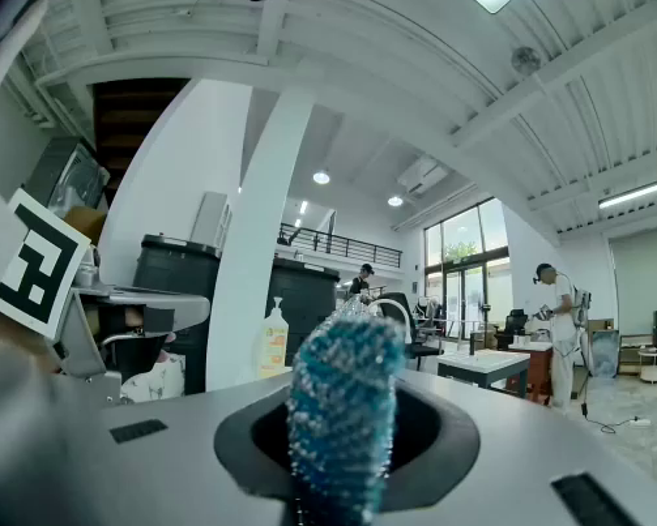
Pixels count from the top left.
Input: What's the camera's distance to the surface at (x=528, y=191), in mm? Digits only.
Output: 1874
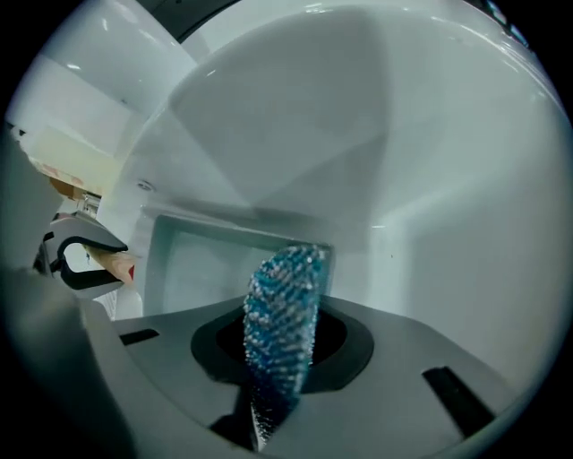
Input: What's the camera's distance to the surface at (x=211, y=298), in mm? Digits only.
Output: 144
